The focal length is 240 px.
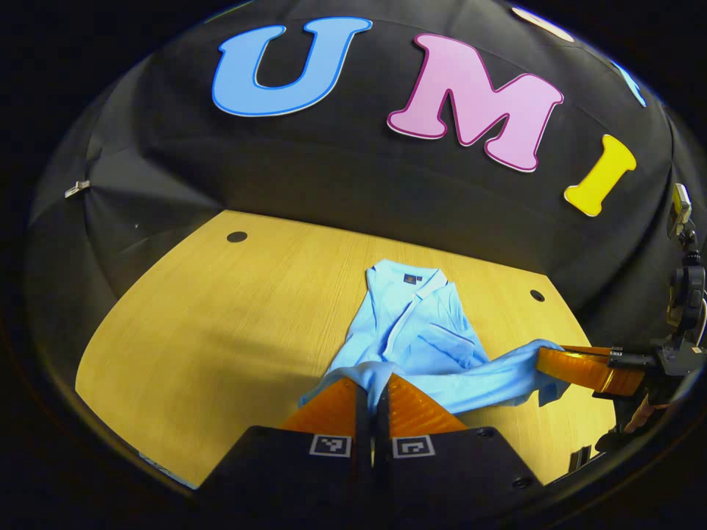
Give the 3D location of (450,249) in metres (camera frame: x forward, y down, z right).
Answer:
(0.608, -0.048, 0.265)

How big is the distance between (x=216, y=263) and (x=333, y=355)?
340 mm

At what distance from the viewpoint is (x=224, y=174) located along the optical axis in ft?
1.665

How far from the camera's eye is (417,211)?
0.535 m

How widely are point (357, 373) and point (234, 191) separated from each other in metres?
0.630

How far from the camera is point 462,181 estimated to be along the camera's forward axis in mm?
442

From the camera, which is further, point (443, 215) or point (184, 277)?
point (443, 215)

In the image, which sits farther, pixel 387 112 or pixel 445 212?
pixel 445 212

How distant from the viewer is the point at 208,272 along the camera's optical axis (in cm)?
43.2

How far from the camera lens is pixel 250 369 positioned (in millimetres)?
285

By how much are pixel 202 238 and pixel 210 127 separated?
1.055 feet

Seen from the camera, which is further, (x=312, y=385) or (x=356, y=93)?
(x=356, y=93)

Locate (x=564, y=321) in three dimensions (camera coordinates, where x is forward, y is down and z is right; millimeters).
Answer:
(432, 174, 571)

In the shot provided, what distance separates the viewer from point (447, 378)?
5.74 inches

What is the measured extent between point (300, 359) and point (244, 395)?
107 millimetres

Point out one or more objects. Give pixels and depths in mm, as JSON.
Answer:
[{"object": "light blue polo shirt", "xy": [420, 332], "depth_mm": 378}, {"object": "black booth wall", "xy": [347, 184], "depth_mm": 509}, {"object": "wooden table", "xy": [213, 324], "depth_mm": 337}]

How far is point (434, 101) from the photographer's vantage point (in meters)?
0.317

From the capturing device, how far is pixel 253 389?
26.0 centimetres
